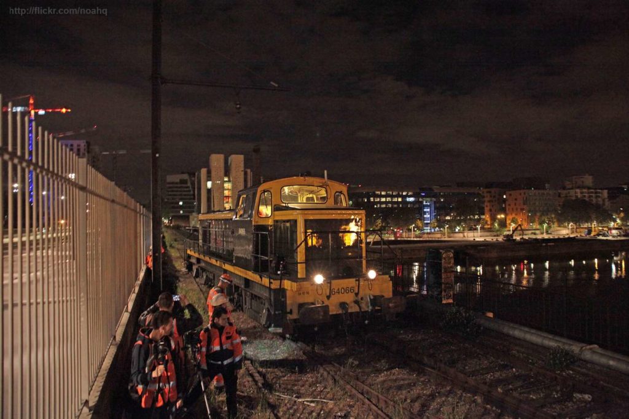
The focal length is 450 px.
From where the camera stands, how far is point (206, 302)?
43.7ft

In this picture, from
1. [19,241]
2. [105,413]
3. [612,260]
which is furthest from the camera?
[612,260]

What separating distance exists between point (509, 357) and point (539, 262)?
38.8 meters

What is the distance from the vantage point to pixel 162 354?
4.42 meters

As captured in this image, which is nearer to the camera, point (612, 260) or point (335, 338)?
point (335, 338)

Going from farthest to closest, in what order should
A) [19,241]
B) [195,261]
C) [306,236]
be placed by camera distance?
1. [195,261]
2. [306,236]
3. [19,241]

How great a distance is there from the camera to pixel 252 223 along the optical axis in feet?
35.8

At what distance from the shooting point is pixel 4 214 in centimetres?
240

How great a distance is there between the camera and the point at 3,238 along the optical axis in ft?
7.57

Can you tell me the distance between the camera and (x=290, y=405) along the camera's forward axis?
256 inches

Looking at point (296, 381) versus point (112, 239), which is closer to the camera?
point (112, 239)

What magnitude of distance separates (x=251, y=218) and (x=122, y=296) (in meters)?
4.23

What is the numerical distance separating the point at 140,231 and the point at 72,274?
9.70 m

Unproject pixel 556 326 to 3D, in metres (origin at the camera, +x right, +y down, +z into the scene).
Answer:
(6.73, 3.26, 12.59)

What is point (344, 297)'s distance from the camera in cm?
970

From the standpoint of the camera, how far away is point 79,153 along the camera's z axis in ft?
16.7

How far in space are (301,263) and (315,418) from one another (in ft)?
13.6

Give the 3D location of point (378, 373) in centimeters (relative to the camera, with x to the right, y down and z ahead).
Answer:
(107, 276, 761)

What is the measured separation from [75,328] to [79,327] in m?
0.20

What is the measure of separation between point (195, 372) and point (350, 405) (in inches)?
87.4

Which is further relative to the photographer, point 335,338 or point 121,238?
point 335,338

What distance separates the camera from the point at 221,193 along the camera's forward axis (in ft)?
167

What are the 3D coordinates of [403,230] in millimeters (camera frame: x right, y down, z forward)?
(15023, 3483, 76500)
